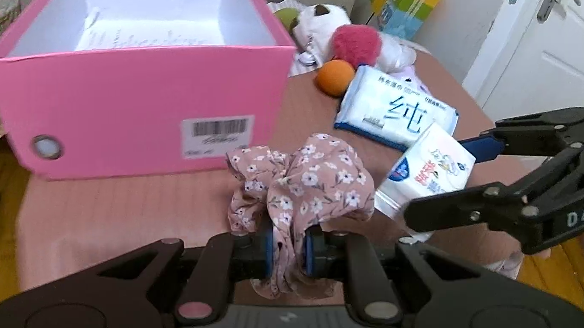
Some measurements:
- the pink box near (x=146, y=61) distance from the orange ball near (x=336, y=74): 225mm
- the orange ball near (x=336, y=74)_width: 37mm
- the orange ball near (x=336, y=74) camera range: 341mm
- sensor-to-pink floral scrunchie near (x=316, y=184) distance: 125mm
